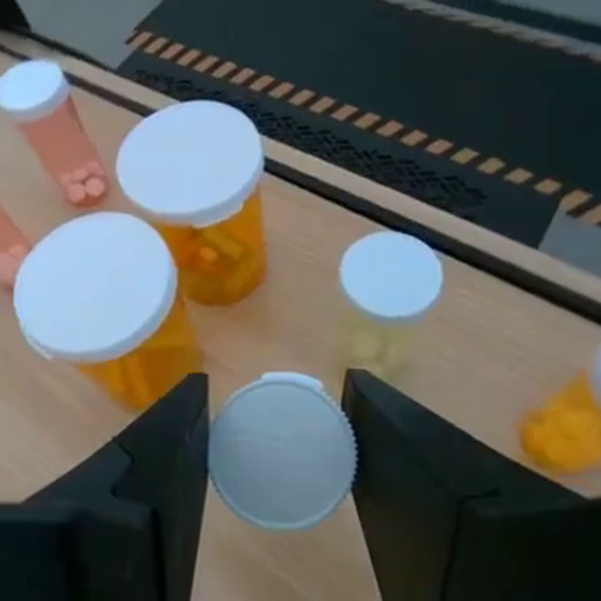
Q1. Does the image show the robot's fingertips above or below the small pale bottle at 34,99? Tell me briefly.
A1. The robot's fingertips appear below the small pale bottle at 34,99 in the image.

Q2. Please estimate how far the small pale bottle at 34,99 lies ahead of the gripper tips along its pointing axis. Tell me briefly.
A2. About 11.1 cm, forward only.

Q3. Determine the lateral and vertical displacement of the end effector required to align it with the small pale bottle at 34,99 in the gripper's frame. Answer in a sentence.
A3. Adjust 7.8 cm to the left and 5.6 cm up.

